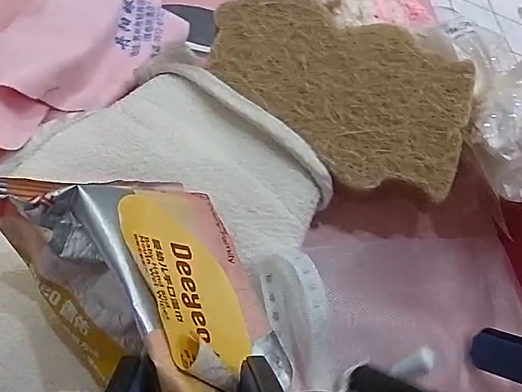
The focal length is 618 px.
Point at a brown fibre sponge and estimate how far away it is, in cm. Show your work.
Location: (346, 86)
Edge pixels: (210, 52), (469, 140)
Size in pixels = sqrt((469 - 210)**2 + (140 - 52)**2) = 274 px
Real size ~ 11.4 cm
Distance from the camera = focal length * real size / size in pixels = 618 * 11.4 / 274 = 25.7 cm
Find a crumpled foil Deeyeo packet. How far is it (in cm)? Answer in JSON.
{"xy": [165, 285], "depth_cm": 13.7}
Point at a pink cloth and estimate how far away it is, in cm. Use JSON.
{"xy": [74, 53], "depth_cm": 25.4}
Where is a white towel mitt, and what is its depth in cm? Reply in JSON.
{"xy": [114, 152], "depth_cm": 23.6}
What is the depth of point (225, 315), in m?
0.144
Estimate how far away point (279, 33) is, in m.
0.250
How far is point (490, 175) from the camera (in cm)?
24.0
